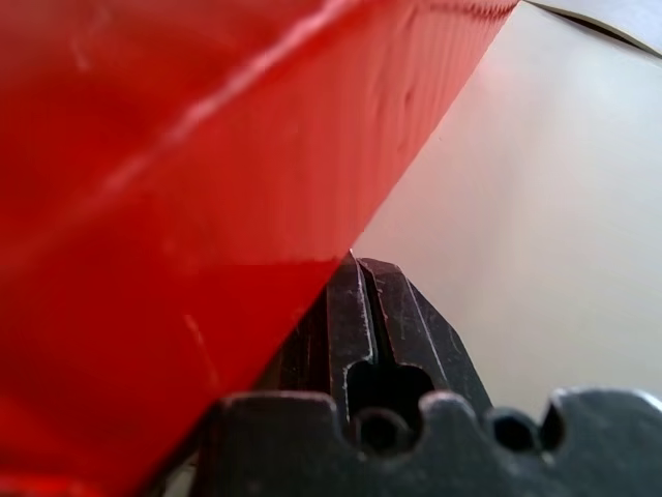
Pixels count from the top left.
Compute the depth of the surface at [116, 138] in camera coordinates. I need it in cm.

Approximately 4.3 cm.

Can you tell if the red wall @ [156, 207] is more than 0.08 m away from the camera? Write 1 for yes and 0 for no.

0

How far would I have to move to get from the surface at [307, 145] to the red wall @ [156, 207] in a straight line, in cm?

It's about 2.9 cm.

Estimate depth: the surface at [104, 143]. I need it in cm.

Depth: 4.3 cm.

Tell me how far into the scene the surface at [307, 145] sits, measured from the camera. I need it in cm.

About 6.6 cm from the camera.

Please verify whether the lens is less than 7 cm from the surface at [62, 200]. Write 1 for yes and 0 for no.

1

